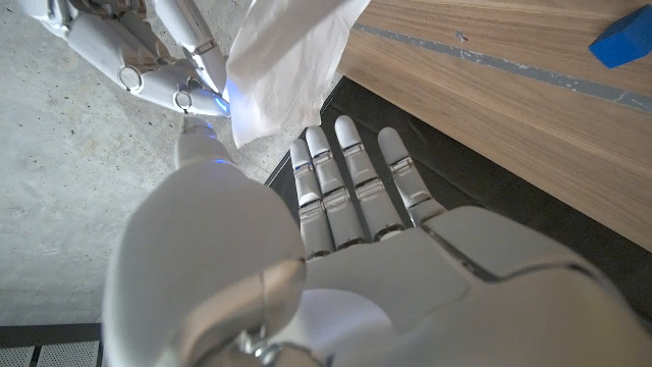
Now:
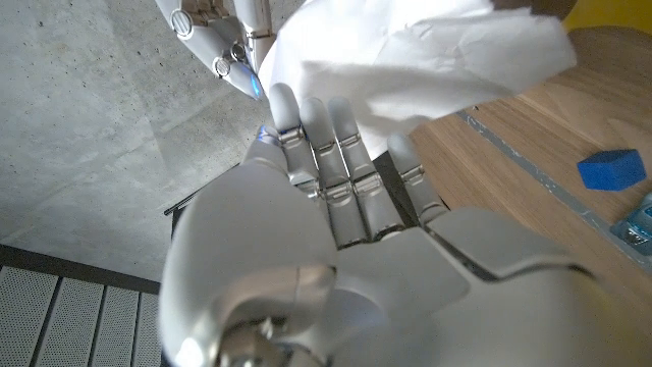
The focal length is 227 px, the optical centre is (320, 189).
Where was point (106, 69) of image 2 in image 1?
[130, 148]
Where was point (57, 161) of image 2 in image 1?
[117, 239]
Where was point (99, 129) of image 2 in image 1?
[140, 201]
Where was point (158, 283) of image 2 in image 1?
hidden
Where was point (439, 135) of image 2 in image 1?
[439, 82]
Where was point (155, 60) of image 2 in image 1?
[165, 124]
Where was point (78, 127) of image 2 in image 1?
[124, 205]
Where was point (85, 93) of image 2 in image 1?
[120, 174]
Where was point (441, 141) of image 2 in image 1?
[444, 87]
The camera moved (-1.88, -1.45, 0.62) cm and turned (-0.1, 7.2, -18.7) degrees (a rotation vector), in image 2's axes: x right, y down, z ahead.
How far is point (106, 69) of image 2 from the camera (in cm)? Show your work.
In image 1: (130, 148)
Lens distortion: small, but non-square pixels can throw off triangulation
Depth by eye ≈ 67.1 cm
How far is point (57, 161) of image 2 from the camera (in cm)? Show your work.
In image 1: (117, 239)
Lens distortion: small
Corrected for the turn = (117, 239) rotated by (0.1, -7.2, 18.7) degrees = (53, 163)
Shift in x = 53 − 57 = -4 px, too small to triangulate
Depth by eye ≈ 79.1 cm
